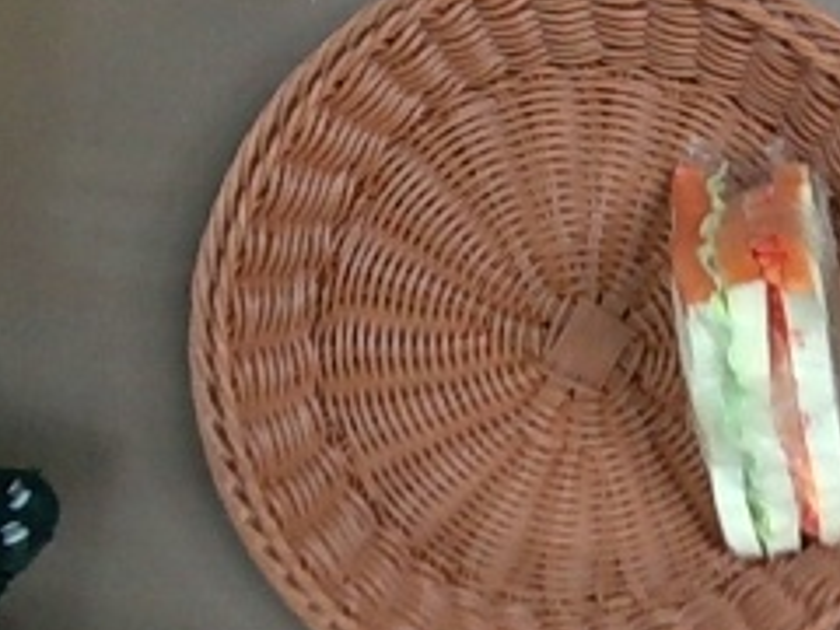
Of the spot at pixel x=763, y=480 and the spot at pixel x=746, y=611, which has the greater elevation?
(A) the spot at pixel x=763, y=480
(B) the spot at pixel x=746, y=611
(A) the spot at pixel x=763, y=480
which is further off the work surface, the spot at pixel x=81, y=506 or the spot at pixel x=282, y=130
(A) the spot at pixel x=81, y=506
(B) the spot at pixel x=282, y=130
(B) the spot at pixel x=282, y=130
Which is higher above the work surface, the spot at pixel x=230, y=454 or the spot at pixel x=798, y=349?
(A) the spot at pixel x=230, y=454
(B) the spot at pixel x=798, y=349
(B) the spot at pixel x=798, y=349
